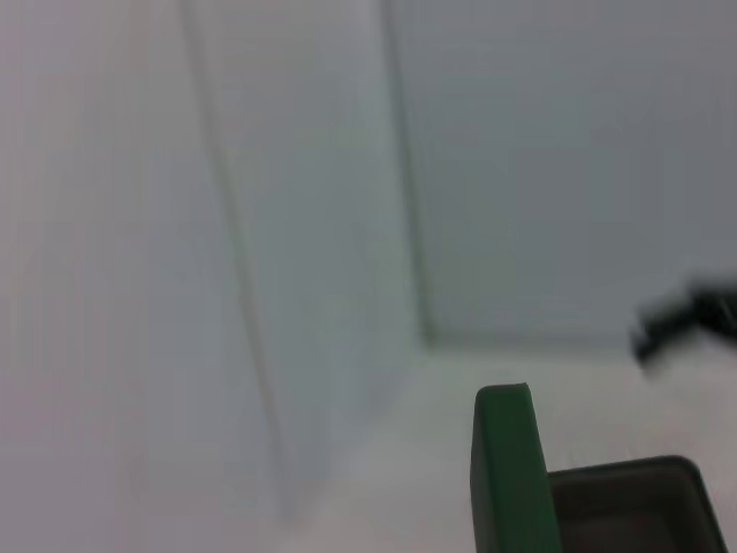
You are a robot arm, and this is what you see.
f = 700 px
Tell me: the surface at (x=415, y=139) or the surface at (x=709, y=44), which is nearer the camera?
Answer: The surface at (x=709, y=44)
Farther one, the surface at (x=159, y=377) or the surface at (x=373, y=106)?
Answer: The surface at (x=373, y=106)
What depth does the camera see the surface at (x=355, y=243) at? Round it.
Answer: About 0.65 m
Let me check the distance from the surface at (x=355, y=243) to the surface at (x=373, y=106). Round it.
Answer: About 0.13 m
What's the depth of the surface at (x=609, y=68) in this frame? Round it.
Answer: About 0.62 m
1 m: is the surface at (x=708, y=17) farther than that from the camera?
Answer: No
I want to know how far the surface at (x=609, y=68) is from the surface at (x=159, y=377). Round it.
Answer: About 0.46 m
